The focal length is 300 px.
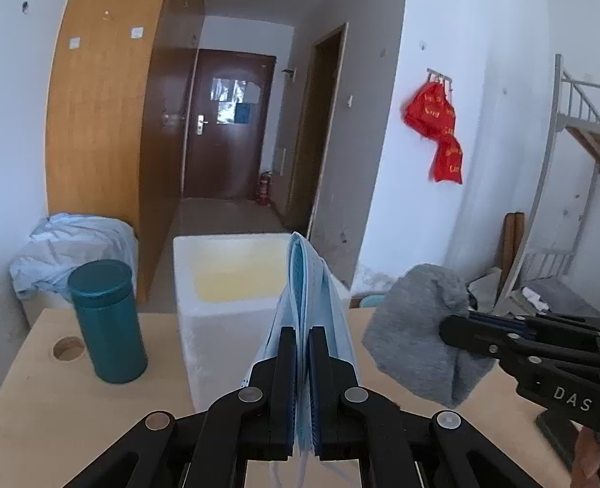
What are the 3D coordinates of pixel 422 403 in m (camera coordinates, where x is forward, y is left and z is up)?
(0.358, -0.176, -0.226)

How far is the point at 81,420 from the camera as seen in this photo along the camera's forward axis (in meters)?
0.239

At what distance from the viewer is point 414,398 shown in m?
0.370

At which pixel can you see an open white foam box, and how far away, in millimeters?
[221,309], 252 millimeters

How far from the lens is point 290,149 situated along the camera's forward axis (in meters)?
3.177

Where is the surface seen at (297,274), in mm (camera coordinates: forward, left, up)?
(126, 1, -13)

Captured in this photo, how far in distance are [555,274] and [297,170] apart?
2526 mm

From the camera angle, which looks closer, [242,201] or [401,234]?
[401,234]

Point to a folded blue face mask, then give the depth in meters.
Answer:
(309,290), 0.121 meters

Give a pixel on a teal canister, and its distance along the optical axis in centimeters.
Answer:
(107, 321), 27.8 centimeters

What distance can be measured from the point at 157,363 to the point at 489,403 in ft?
1.674

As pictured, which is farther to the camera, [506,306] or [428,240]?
[428,240]

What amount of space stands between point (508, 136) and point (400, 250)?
1256mm

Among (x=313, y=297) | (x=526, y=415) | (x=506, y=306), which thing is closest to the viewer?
(x=313, y=297)

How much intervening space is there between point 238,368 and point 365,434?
9.55 inches

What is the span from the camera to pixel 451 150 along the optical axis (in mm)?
1548

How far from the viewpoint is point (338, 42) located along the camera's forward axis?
210.7 centimetres

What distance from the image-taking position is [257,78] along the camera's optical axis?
344.8 centimetres

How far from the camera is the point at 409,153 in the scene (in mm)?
1584

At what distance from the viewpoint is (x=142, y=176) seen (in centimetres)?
142.4
